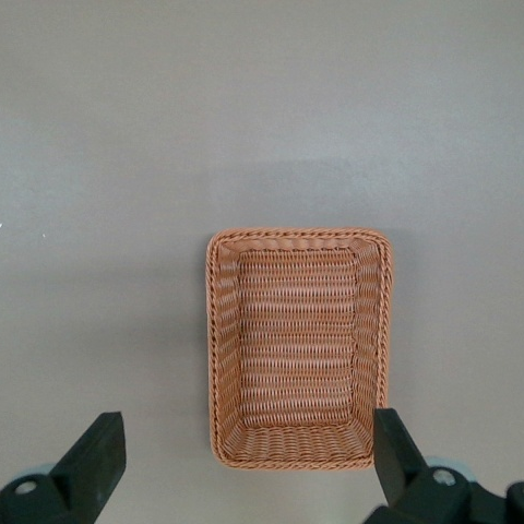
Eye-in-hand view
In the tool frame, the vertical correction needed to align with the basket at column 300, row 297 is 3.9 cm down.
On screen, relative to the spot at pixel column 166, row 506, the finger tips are higher.
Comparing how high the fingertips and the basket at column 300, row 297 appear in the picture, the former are lower.
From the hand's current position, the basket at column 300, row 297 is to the right.
